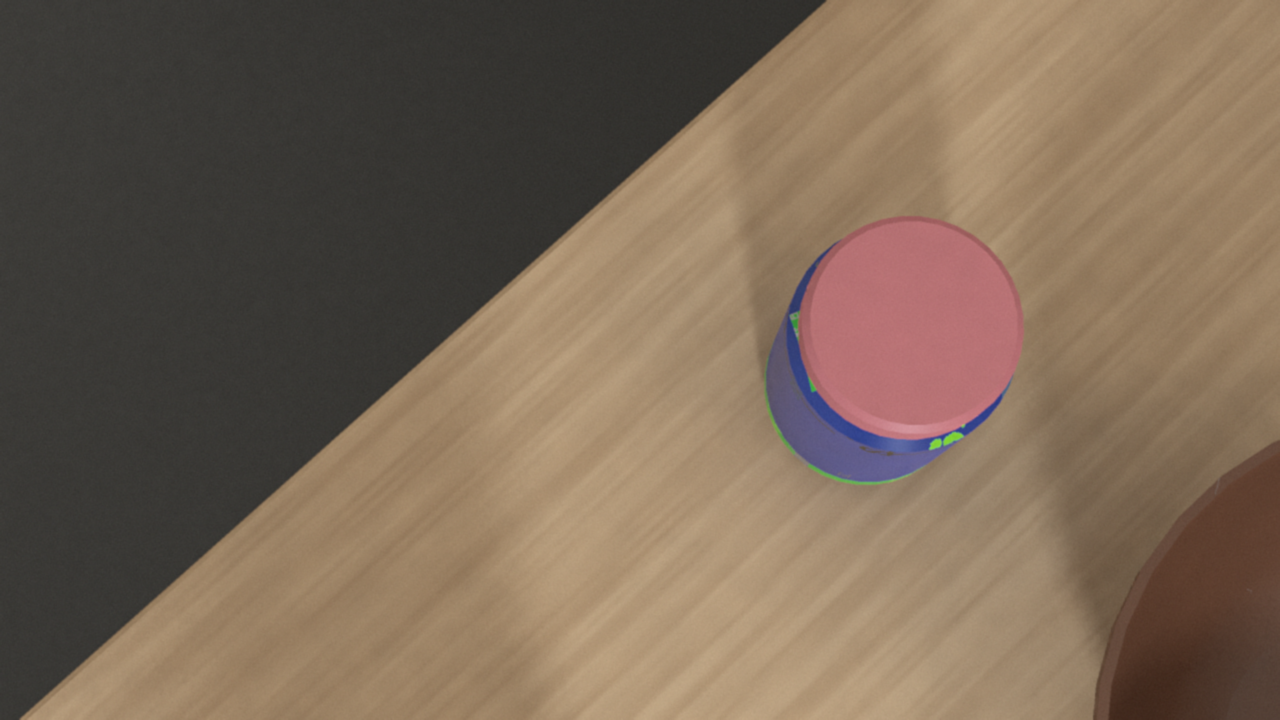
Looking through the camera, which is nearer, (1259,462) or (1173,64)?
(1259,462)

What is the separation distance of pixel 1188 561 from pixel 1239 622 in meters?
0.04

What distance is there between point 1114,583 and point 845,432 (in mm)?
134

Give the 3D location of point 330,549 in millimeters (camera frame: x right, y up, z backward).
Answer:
(-96, -59, -568)

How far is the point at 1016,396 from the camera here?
57.8 centimetres

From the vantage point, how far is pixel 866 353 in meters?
0.47

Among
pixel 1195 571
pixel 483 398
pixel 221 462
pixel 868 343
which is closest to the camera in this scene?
pixel 868 343

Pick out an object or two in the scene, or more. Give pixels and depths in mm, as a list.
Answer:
- jar [893, 349]: 470 mm

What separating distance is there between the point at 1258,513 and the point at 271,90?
888mm

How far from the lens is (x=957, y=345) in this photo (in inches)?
18.53

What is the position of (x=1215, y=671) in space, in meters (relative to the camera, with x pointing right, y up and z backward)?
(0.175, -0.095, -0.557)

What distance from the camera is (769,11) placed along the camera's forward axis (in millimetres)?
1286

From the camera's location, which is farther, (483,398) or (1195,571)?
(483,398)

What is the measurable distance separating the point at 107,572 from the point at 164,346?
0.512ft

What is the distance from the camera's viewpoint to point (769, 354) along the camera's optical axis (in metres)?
0.56

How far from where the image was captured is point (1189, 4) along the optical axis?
1.972 feet

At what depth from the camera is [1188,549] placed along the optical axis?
528 millimetres

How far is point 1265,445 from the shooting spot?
0.58m
